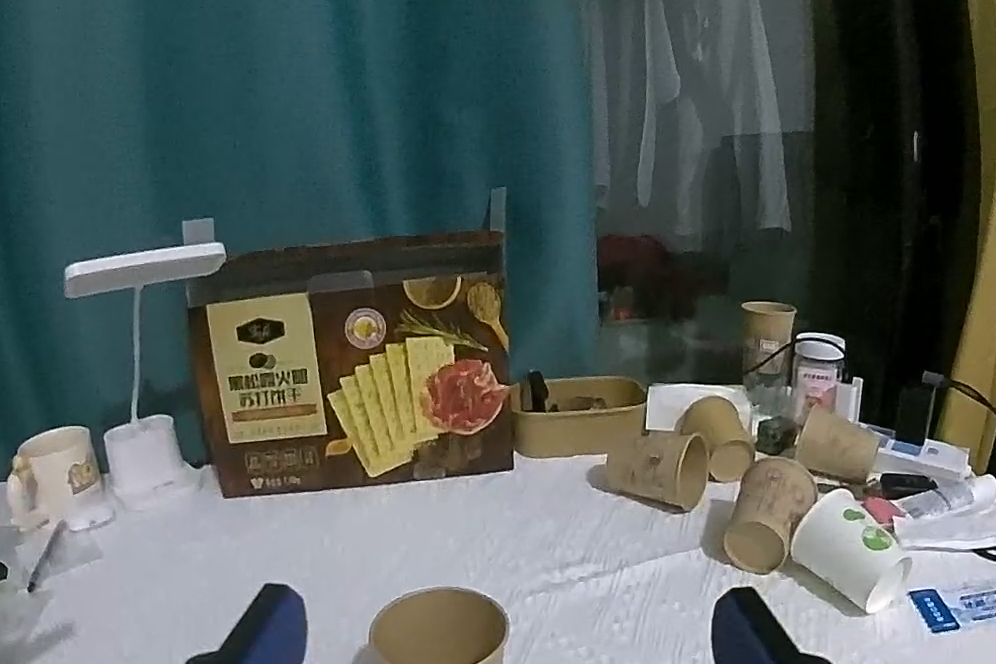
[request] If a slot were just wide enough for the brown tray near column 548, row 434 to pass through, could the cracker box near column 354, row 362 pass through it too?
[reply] no
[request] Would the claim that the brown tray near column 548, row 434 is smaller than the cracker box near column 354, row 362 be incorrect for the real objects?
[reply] no
